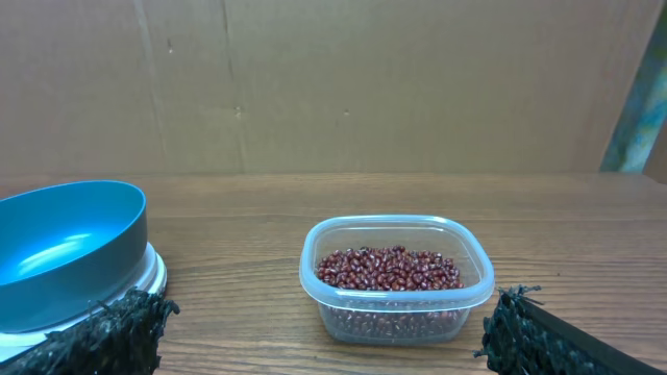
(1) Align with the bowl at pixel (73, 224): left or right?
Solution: Left.
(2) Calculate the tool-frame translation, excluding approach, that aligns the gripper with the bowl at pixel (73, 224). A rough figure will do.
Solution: Left 0.28 metres, down 0.12 metres.
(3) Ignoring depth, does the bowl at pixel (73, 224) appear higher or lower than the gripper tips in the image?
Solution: Higher.
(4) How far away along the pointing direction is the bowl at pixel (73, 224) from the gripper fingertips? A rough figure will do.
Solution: Roughly 0.24 metres.
